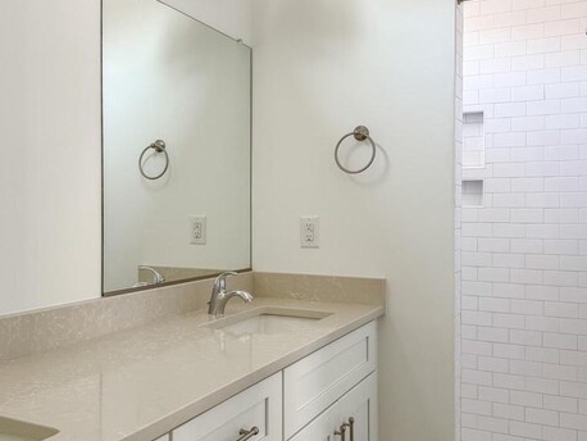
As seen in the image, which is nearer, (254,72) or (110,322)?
(110,322)

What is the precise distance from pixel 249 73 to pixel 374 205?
0.77 m

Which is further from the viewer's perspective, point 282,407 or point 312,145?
point 312,145

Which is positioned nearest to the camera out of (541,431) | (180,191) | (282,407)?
(282,407)

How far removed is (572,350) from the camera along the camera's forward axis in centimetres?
304

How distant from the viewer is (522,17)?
10.4 ft

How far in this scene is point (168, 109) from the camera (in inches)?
80.1

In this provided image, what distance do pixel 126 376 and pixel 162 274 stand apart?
0.77m

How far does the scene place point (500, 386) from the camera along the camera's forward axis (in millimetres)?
3187

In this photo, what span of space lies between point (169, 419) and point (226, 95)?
5.23ft

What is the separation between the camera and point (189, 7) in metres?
2.13

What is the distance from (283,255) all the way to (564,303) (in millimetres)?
1590

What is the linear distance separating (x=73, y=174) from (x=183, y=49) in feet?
2.45

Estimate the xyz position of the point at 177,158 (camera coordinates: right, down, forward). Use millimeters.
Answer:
(-412, -220, 2081)

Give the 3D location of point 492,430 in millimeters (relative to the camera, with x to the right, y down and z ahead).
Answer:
(1068, 1127, 3191)

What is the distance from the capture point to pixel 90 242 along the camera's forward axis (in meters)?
1.62

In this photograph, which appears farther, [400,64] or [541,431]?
[541,431]

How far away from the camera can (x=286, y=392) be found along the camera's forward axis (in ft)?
4.66

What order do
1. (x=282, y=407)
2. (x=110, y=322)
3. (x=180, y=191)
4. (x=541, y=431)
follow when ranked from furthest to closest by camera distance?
(x=541, y=431)
(x=180, y=191)
(x=110, y=322)
(x=282, y=407)

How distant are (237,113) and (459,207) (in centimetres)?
93

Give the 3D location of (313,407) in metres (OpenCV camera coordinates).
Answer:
(0.05, 0.50, 1.57)

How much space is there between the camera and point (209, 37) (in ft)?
7.29

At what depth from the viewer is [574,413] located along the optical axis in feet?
9.94
